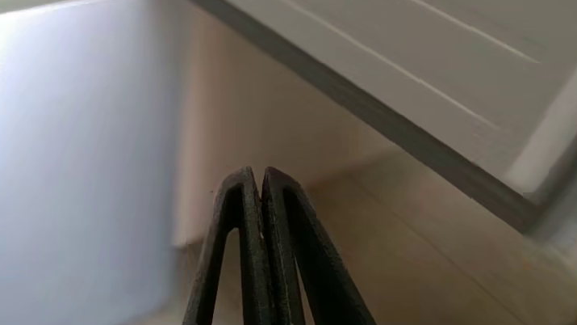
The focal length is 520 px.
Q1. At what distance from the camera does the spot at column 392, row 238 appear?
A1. About 1.485 m from the camera.

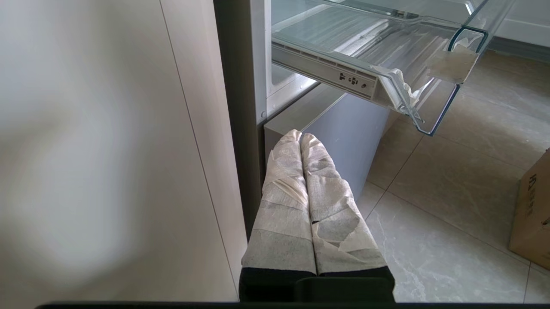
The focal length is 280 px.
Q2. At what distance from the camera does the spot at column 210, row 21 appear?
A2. About 0.313 m from the camera.

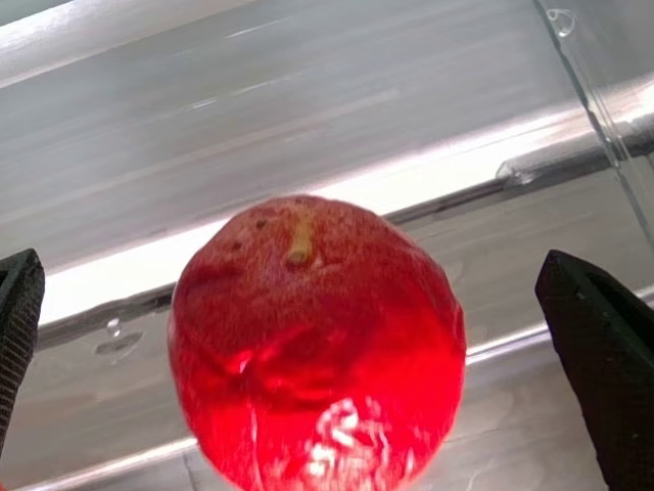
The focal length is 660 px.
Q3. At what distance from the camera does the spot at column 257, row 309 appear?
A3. About 0.141 m from the camera.

